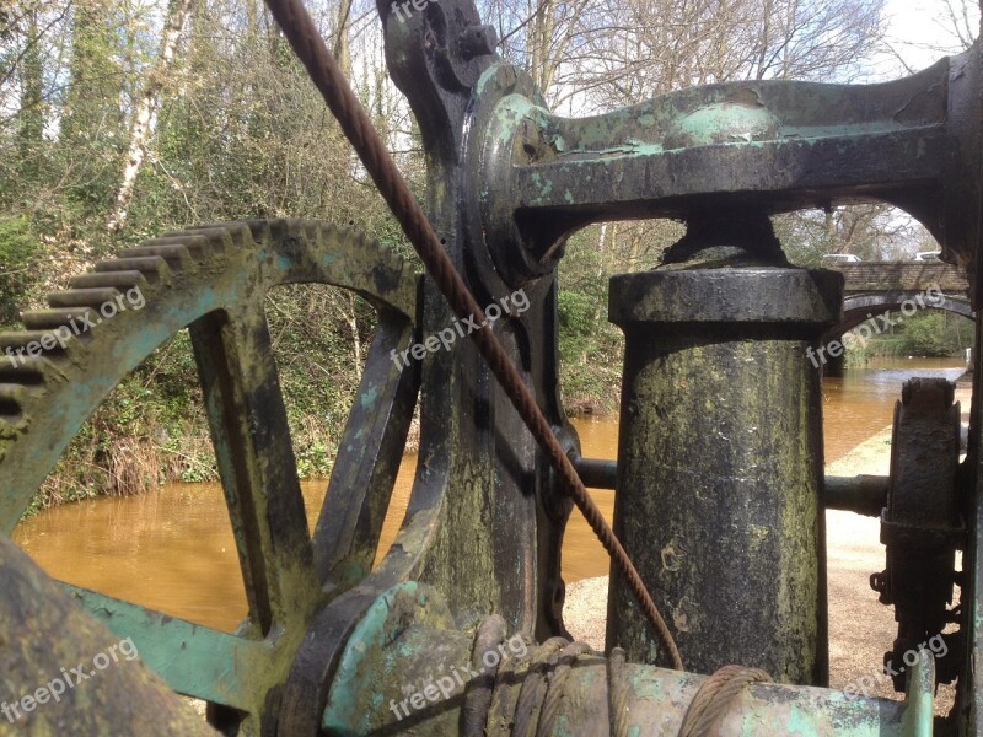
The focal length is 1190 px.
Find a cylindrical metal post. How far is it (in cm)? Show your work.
Position in the image: (725, 467)
Edge pixels: (718, 272), (729, 662)
Size in the image = √((729 − 718)² + (662 − 272)²) = 390 px
True size ≈ 55.0 cm
Depth = focal length × true size / size in the image = 1190 × 55.0 / 390 = 167.8 cm
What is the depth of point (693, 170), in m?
1.669
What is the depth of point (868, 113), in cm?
166.1
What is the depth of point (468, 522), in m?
1.716
